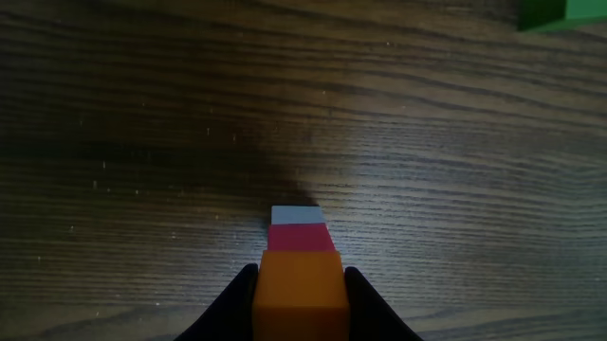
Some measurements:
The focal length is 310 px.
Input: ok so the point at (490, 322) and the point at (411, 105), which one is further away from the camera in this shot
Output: point at (490, 322)
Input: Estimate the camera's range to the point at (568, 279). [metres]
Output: 0.187
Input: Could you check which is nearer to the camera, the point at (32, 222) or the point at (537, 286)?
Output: point at (32, 222)
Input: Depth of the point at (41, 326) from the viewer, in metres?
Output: 0.167
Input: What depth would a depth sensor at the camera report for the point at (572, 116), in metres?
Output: 0.165
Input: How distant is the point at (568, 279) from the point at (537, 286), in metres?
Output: 0.020
